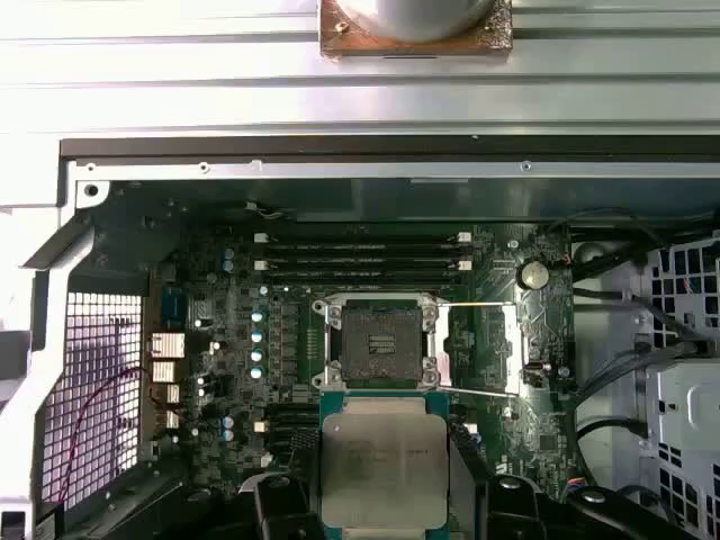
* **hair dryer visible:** NO.
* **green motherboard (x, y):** (225, 336)
